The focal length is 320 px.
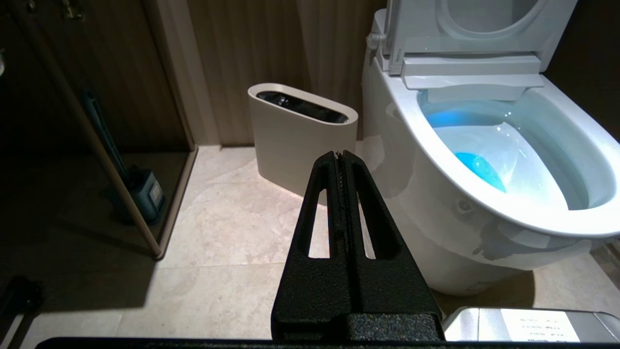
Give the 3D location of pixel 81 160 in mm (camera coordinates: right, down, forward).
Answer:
(-854, -63, 1176)

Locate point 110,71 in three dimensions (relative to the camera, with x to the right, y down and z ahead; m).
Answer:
(-0.623, -0.330, 0.982)

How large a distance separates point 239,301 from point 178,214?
0.368m

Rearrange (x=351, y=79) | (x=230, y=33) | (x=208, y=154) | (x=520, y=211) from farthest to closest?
(x=208, y=154) → (x=351, y=79) → (x=230, y=33) → (x=520, y=211)

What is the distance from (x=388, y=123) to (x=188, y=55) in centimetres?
64.7

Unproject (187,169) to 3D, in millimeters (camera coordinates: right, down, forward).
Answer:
(-431, -27, 1113)

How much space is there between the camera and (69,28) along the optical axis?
0.884 metres

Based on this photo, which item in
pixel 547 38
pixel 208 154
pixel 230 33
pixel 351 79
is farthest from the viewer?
pixel 208 154

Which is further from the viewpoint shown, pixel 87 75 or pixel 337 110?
pixel 87 75

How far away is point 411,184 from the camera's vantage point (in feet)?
2.063

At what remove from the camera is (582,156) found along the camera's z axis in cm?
58.5

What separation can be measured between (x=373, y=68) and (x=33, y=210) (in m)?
1.141

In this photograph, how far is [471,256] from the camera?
58.1cm

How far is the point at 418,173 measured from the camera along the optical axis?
0.587m

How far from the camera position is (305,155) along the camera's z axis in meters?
0.890

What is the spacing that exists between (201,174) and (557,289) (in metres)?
1.098

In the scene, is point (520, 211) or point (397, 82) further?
point (397, 82)

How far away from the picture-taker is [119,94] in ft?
3.410

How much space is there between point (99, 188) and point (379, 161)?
3.066 ft

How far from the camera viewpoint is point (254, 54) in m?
0.961

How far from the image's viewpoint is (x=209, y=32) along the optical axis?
35.69 inches

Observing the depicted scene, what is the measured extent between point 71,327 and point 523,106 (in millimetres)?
1178
